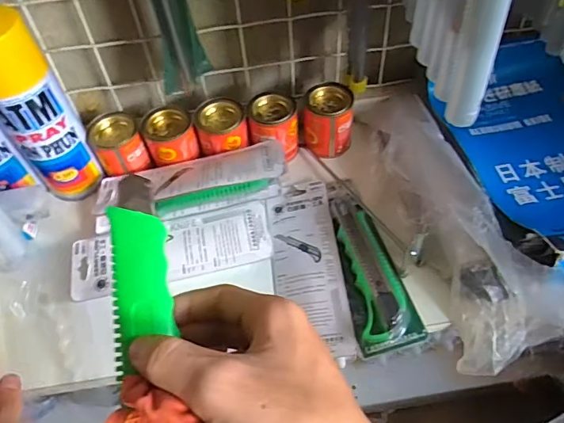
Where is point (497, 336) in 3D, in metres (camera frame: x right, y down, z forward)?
(0.186, 0.108, 0.401)

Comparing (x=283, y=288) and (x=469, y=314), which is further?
(x=283, y=288)

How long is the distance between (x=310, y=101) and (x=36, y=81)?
0.273m

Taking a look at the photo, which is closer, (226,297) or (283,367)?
(283,367)

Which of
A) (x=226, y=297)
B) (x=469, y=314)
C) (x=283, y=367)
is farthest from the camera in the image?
(x=469, y=314)

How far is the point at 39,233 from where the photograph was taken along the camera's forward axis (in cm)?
50.7

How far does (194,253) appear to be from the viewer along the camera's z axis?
1.486ft

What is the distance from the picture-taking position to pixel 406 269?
44.8cm

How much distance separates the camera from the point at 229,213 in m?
0.475

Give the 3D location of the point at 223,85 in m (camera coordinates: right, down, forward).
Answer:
(-0.071, -0.153, 0.563)

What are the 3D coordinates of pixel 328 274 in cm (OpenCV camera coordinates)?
(4.5, 6.1, 44.9)

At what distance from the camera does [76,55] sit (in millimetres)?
537

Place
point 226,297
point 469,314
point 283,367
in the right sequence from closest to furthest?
point 283,367, point 226,297, point 469,314

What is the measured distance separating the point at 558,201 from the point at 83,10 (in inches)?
19.80

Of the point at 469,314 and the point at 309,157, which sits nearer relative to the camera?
the point at 469,314

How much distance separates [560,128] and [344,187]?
0.232 meters

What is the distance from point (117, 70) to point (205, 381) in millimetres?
440

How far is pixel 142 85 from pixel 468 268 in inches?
16.11

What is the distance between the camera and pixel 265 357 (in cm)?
20.0

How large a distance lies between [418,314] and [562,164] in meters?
0.208

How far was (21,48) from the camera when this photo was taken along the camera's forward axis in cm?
39.8

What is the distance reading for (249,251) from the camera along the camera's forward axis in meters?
0.449

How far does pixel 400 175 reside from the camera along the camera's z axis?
1.593 feet
